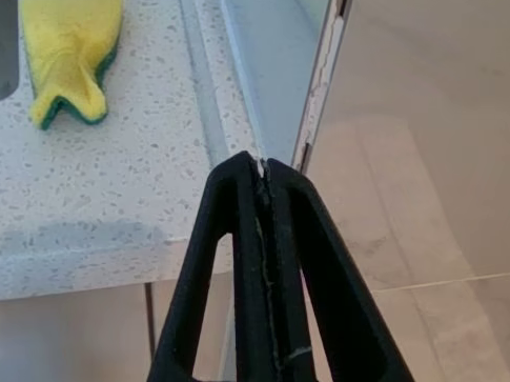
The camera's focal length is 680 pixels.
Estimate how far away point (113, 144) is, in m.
0.361
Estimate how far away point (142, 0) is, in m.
0.426
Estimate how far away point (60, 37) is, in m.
0.376
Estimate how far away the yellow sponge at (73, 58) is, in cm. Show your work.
Actual size ≈ 4.7 cm
Edge pixels: (27, 58), (113, 58)
Size in the image = 113 - 27 = 86 px
Depth = focal length × actual size / size in the image = 680 × 4.7 / 86 = 37.2 cm
